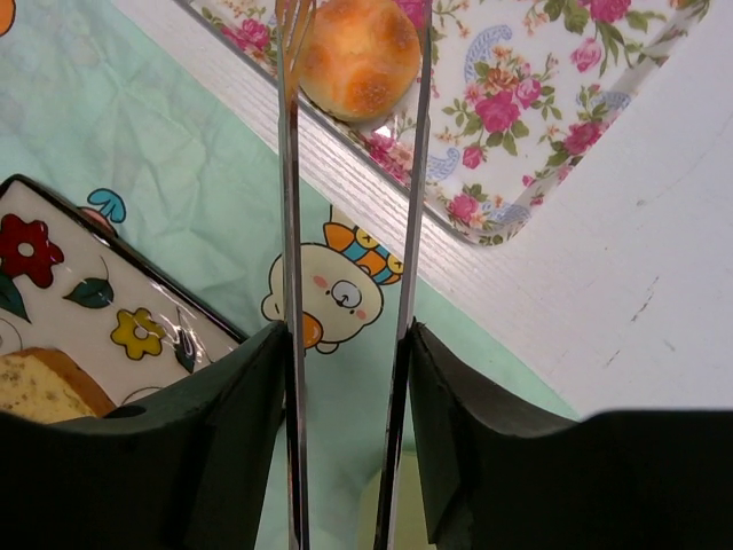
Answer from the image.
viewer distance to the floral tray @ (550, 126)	0.27 m.
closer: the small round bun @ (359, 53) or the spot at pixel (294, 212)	The small round bun @ (359, 53).
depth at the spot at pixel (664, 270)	0.29 m.
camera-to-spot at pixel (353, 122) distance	0.26 m.
